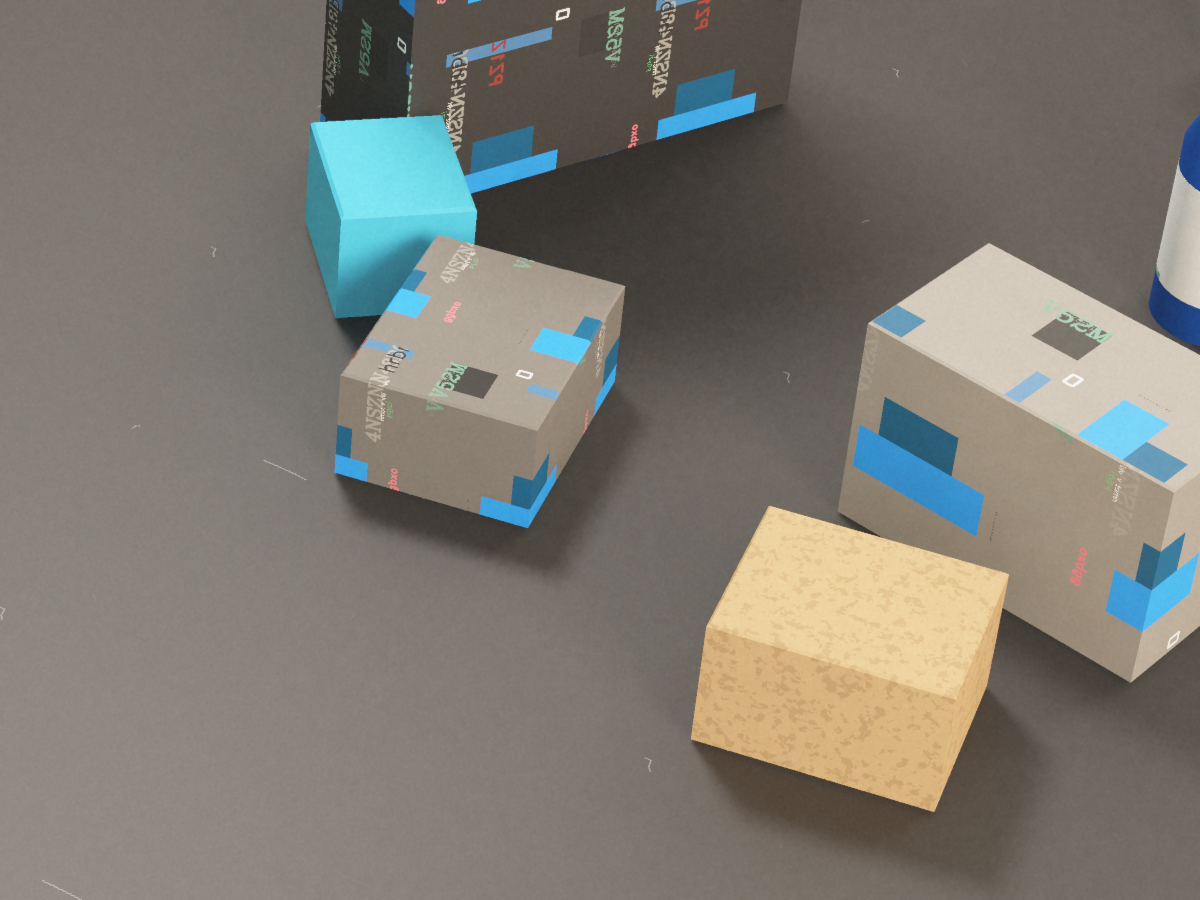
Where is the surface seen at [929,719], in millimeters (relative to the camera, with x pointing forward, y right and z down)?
(1124, 95, 77)

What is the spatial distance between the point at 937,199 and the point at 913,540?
0.670 ft

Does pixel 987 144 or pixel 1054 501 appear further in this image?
pixel 987 144

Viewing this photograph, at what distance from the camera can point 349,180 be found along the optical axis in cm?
130.0

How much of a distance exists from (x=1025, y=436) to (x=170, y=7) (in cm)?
42.8

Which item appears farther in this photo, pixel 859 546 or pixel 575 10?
pixel 575 10

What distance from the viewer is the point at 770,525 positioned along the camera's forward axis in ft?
3.84

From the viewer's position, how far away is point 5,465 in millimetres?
1233

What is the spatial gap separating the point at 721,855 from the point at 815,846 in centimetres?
2.8

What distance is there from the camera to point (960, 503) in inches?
47.72

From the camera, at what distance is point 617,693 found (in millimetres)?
1173

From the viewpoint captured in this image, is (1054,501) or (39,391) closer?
(1054,501)

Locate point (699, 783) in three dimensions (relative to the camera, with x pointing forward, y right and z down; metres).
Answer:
(1.145, 0.029, 0.098)

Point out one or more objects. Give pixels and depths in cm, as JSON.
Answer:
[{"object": "block", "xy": [381, 205], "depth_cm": 129.0}]

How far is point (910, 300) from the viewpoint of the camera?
3.987 ft

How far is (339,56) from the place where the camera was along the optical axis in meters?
1.37

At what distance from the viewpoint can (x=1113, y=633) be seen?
1.19 metres

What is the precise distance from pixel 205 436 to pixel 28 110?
0.20 m
